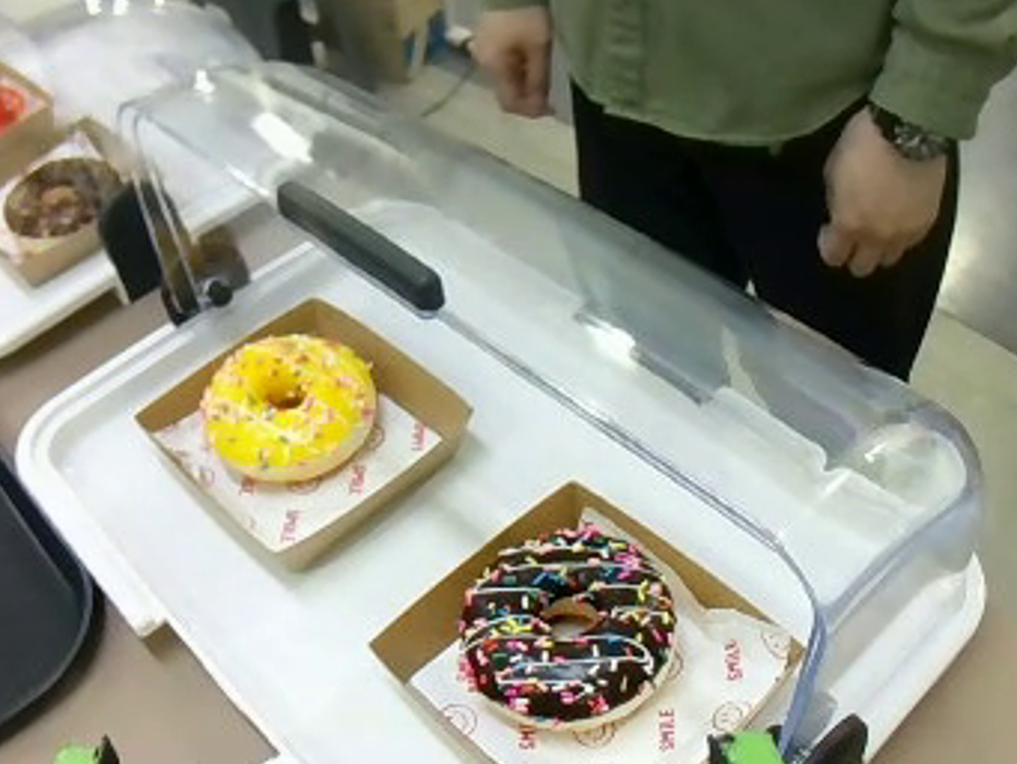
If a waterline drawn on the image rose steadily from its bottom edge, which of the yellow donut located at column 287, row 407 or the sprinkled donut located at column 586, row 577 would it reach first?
The sprinkled donut.
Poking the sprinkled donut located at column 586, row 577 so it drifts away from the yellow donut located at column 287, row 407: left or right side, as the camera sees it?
Left.
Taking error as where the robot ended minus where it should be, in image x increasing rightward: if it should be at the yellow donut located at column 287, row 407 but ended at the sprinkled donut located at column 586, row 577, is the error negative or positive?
Positive.
